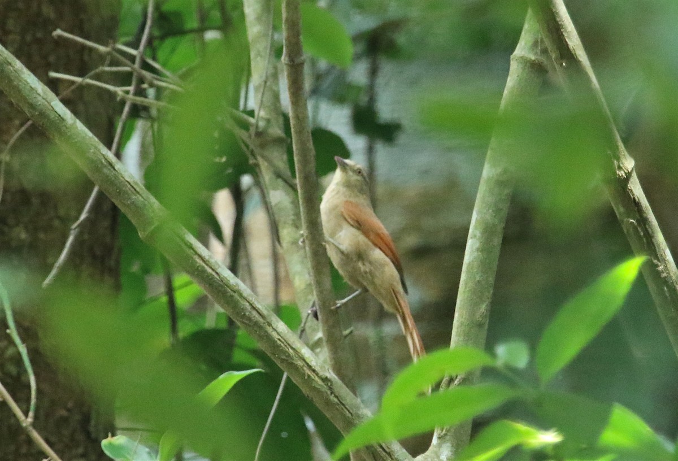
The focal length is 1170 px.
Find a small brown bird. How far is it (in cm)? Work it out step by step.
Position in the image: (365, 246)
Endpoints: (334, 159), (416, 360)
Size in pixels = sqrt((416 - 334)^2 + (360 - 159)^2) = 217 px
Real size ≈ 14.0 cm
Distance = focal length * real size / size in pixels = 1170 * 14.0 / 217 = 75.5 cm
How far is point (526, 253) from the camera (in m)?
0.90
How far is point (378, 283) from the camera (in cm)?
73.7
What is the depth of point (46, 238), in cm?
62.2
